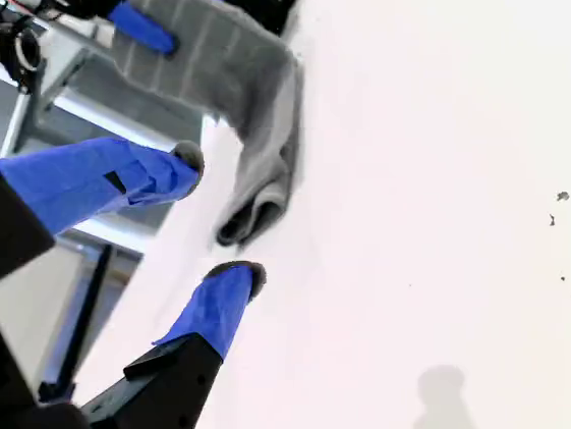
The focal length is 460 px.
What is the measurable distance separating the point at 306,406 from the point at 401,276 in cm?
8.2

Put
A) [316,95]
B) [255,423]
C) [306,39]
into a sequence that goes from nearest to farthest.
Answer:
[255,423] < [316,95] < [306,39]

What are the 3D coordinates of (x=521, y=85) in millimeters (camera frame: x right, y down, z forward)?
(98, -54, 195)

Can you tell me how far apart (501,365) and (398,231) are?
0.085m

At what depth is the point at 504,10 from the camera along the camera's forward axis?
22.5cm

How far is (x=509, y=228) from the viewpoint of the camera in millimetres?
170

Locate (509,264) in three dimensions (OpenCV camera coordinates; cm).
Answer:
(7.9, 1.8, 16.4)

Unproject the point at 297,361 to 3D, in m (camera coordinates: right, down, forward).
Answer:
(0.007, 0.081, 0.253)

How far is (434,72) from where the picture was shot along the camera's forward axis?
255 millimetres

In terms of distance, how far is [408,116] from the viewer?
25.9 cm

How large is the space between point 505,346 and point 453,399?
0.088ft

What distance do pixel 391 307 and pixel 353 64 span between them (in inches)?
8.47

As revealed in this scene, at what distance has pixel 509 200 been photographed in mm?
176

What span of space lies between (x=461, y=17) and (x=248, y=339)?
236 millimetres

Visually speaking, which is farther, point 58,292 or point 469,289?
point 58,292

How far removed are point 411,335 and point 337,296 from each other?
0.062 m

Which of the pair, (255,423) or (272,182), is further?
(272,182)

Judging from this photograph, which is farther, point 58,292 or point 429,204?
point 58,292

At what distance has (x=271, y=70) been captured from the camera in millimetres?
472

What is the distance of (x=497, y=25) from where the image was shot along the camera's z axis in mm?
225

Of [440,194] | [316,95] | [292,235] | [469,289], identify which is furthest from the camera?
[316,95]

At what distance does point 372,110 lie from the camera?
30.0 centimetres

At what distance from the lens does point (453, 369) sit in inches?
6.57
